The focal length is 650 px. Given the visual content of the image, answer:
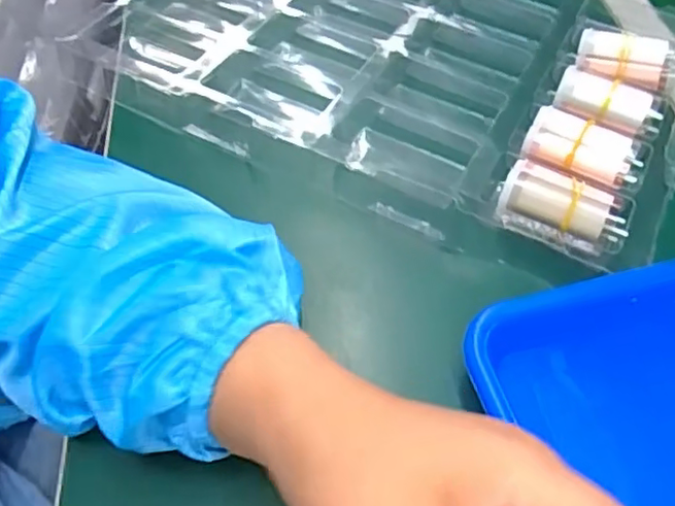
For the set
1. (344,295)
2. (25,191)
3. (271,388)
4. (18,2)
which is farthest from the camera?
(18,2)

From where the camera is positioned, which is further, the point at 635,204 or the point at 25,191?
the point at 635,204

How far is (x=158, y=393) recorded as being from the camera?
0.805ft

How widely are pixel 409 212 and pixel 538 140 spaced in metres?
0.096

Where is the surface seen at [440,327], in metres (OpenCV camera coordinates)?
(0.057, 0.040, 0.354)

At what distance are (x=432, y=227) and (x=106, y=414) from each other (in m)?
0.206

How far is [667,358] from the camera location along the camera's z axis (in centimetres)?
32.9

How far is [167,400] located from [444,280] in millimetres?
179

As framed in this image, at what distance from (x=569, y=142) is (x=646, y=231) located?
0.072 meters

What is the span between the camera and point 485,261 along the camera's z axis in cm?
37.6

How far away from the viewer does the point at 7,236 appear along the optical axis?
276mm

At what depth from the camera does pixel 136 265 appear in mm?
263

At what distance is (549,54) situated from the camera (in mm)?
478

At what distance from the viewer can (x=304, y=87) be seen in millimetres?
469

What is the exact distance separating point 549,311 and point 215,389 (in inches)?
6.87

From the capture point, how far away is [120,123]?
0.474m

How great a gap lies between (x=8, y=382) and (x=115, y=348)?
0.059 meters

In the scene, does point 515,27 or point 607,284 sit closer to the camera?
point 607,284

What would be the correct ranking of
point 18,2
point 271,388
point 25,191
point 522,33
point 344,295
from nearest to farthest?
point 271,388
point 25,191
point 344,295
point 522,33
point 18,2

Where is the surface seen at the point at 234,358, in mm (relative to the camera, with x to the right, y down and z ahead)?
(-37, 39, 245)

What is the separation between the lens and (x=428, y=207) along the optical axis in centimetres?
39.7

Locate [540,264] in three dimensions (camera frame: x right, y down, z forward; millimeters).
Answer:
(118, 6, 368)
